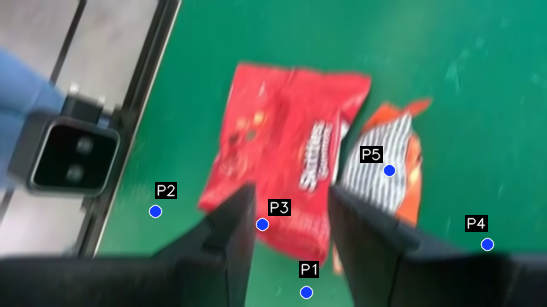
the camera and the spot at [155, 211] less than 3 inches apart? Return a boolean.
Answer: false
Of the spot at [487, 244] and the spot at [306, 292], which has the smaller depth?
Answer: the spot at [487, 244]
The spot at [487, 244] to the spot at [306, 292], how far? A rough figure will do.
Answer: 3 inches
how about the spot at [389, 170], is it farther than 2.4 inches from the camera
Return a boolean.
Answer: true
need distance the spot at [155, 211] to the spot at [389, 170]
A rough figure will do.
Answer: 6 inches
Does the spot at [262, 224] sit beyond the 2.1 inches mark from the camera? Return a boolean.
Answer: true
